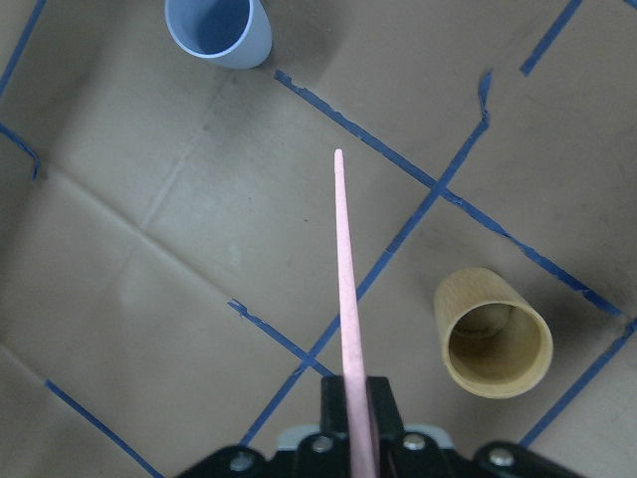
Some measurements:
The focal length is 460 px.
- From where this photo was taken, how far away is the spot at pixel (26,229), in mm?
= 569
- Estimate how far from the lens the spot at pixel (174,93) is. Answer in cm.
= 51.0
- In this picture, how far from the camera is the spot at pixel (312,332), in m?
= 0.521
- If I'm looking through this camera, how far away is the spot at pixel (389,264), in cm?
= 49.5
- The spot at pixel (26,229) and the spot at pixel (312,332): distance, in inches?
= 14.9
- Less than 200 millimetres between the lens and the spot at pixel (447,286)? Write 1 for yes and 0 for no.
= 0
